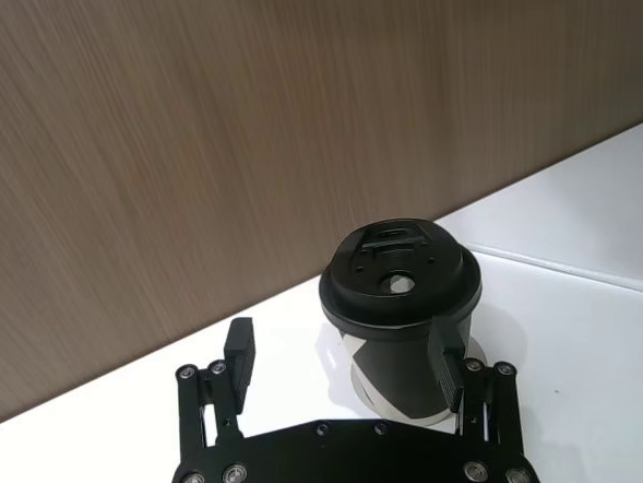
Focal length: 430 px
The camera sees the cup at (397, 279) at a depth of 22 cm.
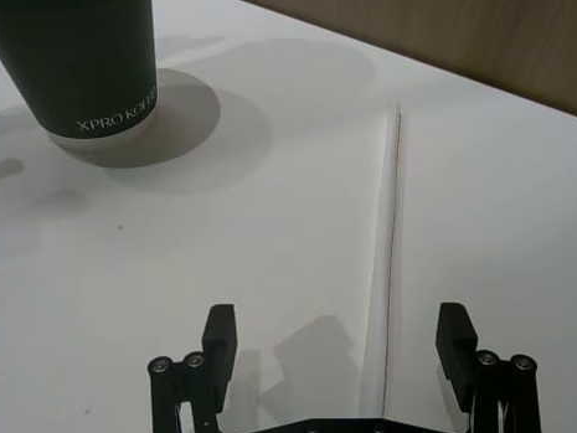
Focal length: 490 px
The camera sees the point at (21, 61) at a depth of 22 cm.
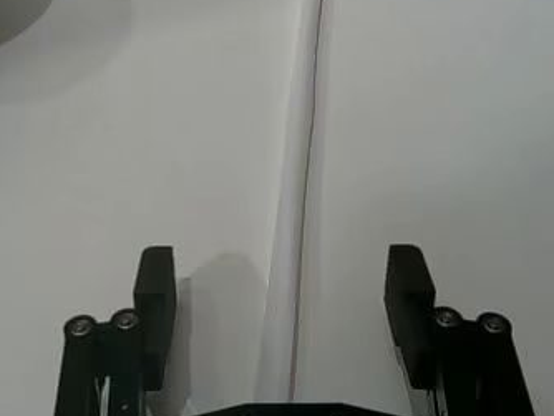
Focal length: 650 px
The camera sees the straw at (307, 116) at a depth of 23 cm.
